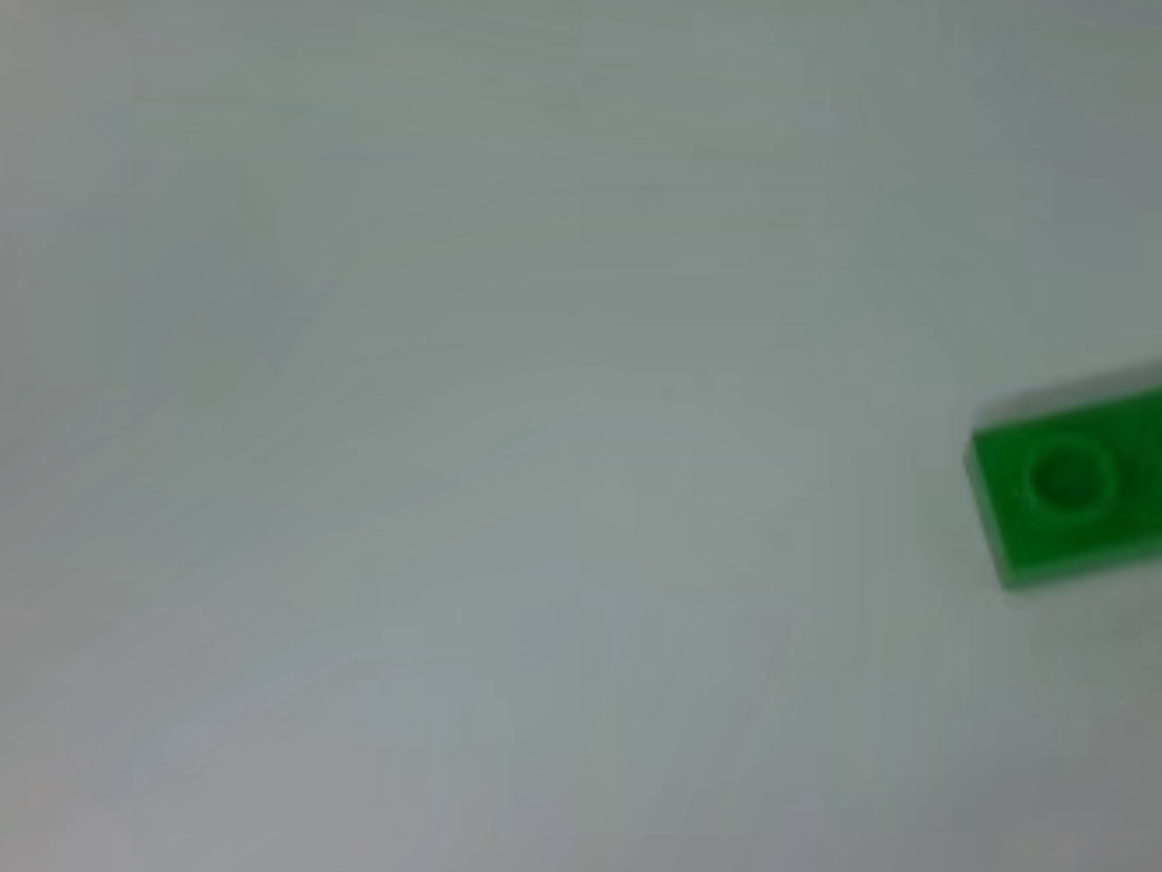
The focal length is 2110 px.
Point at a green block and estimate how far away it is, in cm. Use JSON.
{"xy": [1139, 471], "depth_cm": 23.2}
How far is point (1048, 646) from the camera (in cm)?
23.2
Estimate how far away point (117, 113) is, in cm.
26.3
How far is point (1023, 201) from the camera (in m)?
0.249
